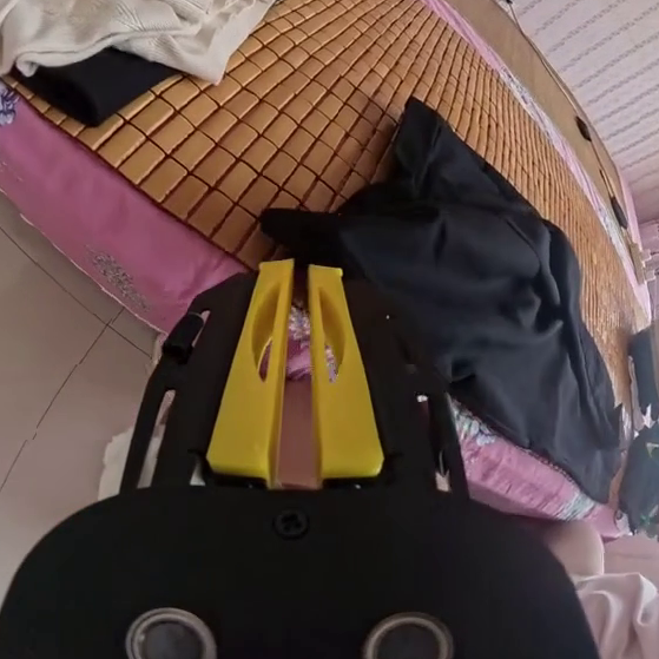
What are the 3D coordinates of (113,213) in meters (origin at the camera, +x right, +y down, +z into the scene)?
(-0.191, -0.095, 0.240)

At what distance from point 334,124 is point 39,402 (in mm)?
826

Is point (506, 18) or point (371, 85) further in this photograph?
point (506, 18)

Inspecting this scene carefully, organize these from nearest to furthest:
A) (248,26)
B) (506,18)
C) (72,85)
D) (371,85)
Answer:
(72,85)
(248,26)
(371,85)
(506,18)

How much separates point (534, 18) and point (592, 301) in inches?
66.55

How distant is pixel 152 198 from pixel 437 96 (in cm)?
52.5

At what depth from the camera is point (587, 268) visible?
74.6 cm

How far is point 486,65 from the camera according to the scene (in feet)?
2.18

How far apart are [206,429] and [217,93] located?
1.129 feet

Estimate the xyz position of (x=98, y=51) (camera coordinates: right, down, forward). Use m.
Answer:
(-0.194, -0.223, 0.166)

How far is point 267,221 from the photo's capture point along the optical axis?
0.28 meters

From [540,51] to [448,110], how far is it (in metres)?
1.69

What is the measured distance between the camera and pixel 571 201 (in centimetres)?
77.4

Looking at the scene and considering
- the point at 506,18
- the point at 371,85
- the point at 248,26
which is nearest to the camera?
the point at 248,26

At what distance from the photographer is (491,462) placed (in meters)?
0.44

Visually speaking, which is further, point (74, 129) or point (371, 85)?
point (371, 85)

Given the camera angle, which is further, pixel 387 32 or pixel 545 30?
pixel 545 30

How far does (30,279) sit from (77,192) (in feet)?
1.90

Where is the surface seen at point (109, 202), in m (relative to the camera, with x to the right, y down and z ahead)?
(-0.194, -0.104, 0.234)

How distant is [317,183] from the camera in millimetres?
322

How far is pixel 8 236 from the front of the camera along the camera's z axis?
1.759 ft

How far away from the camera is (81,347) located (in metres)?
0.64

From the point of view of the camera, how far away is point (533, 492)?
0.51 metres
